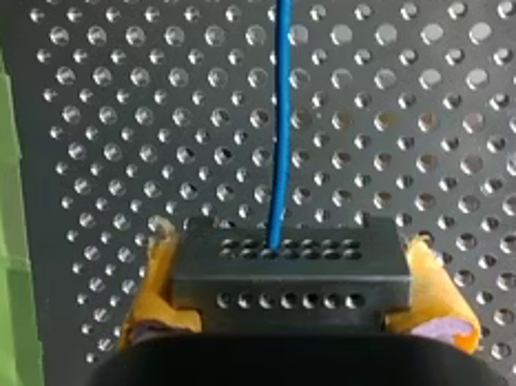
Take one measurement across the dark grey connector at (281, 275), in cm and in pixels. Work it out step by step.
Actual size ≈ 4.1 cm
Endpoints: (171, 275), (408, 275)
Apparent size = 408 - 171 = 237 px
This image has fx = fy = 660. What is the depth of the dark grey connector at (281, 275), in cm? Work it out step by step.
Distance = focal length * actual size / apparent size = 660 * 4.1 / 237 = 11.4 cm
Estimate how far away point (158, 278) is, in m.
0.125
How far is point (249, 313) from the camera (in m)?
0.117
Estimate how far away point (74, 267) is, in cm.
37.7
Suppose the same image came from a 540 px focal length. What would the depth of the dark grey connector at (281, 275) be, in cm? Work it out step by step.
Distance = focal length * actual size / apparent size = 540 * 4.1 / 237 = 9.3 cm
